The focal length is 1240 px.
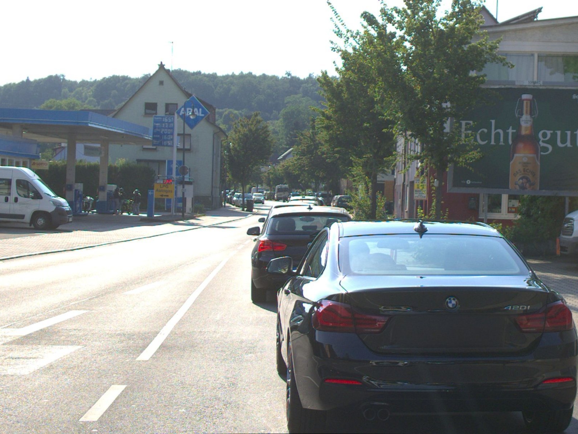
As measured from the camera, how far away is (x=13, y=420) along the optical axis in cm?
858

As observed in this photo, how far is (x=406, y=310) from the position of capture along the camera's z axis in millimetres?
6876

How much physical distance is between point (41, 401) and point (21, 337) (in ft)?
15.2

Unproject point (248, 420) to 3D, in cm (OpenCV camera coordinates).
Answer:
(-29, 143, 879)

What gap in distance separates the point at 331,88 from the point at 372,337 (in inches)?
1676

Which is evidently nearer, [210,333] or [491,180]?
[210,333]

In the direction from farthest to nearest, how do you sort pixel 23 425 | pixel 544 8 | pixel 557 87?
pixel 544 8 → pixel 557 87 → pixel 23 425

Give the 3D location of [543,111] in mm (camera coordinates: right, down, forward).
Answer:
(6346, -2608, 30880)

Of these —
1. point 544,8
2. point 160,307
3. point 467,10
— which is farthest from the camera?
point 544,8

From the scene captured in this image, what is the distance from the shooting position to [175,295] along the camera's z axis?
19.6m

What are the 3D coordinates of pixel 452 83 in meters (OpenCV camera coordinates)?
(3.70, -3.00, 27.95)

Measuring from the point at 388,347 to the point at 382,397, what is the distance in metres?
0.28

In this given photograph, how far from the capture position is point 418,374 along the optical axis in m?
6.88

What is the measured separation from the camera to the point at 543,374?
6.87 metres

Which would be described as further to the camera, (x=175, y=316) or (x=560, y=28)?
(x=560, y=28)

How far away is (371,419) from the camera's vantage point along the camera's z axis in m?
6.74

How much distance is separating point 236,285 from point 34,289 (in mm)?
3546

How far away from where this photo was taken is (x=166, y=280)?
23.0 m

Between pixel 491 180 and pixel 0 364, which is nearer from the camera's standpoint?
pixel 0 364

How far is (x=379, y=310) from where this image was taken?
6888mm

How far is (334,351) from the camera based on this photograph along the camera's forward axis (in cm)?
692

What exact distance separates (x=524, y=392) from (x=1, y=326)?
375 inches

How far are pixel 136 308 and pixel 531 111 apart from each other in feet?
53.5
